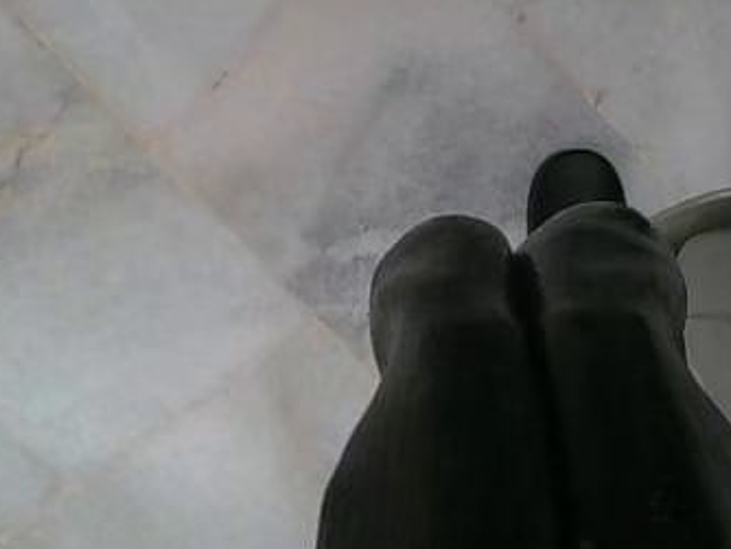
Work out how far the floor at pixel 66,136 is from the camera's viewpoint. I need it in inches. 25.3in
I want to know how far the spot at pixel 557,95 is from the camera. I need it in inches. 23.5in
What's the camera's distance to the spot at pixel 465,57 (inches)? 23.6in
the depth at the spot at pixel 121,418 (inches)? 26.9in
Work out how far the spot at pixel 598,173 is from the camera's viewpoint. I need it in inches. 23.2in
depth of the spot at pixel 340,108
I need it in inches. 24.2in
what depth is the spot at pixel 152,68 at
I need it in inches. 24.7in
